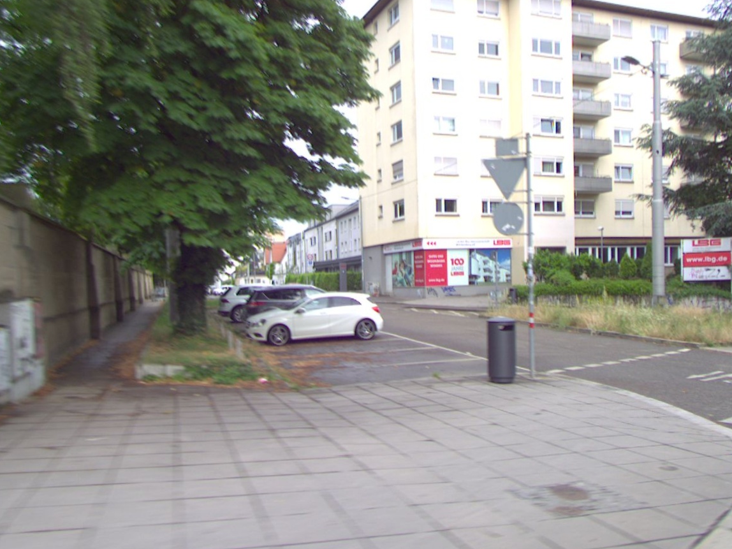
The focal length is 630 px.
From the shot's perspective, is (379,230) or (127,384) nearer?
(127,384)

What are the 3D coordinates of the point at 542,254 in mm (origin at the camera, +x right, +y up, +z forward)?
(11305, 1211, 40899)

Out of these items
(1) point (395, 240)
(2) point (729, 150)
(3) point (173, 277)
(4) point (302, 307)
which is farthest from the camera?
(1) point (395, 240)

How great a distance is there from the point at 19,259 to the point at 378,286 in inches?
1593

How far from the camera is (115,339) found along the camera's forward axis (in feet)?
61.2

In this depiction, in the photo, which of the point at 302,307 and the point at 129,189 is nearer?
the point at 129,189

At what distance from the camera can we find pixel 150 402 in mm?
8861

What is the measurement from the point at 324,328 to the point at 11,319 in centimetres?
1109

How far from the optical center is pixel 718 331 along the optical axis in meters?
17.4

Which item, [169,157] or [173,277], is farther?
[173,277]

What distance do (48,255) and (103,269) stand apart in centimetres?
1064

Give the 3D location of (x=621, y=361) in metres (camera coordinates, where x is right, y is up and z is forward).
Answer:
(5.56, -1.82, 13.90)

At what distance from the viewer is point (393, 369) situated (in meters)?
13.1

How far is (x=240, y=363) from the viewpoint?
1188 cm

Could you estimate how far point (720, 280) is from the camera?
117 ft

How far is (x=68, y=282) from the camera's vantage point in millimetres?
15854

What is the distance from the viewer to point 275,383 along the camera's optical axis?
36.4ft

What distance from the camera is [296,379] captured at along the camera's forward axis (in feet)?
40.1

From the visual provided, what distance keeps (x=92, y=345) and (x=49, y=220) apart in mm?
4770

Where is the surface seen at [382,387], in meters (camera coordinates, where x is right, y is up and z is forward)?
(0.27, -1.79, 10.33)

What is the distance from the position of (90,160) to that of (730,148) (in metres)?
35.5

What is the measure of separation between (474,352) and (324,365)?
397cm

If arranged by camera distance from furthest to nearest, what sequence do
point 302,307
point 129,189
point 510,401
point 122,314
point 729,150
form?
1. point 729,150
2. point 122,314
3. point 302,307
4. point 129,189
5. point 510,401
